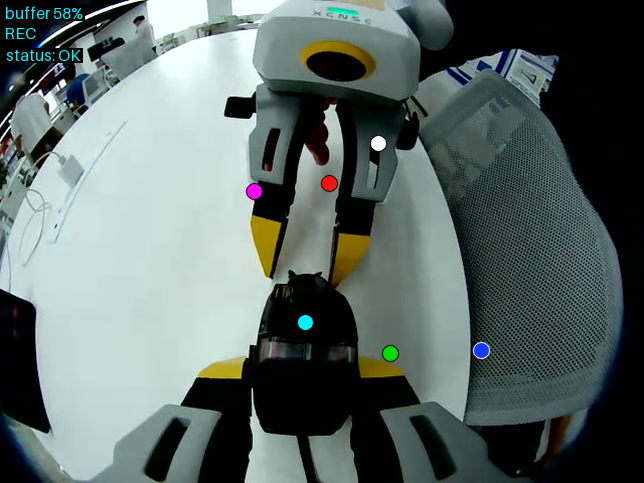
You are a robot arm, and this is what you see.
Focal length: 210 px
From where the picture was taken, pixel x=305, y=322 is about 84 mm away.
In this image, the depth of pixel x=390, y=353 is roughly 158 mm.
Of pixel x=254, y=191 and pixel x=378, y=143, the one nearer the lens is pixel x=378, y=143.
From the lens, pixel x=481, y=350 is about 168 mm away.
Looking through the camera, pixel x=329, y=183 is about 217 mm away.
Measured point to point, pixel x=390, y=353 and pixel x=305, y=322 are 116 mm apart.
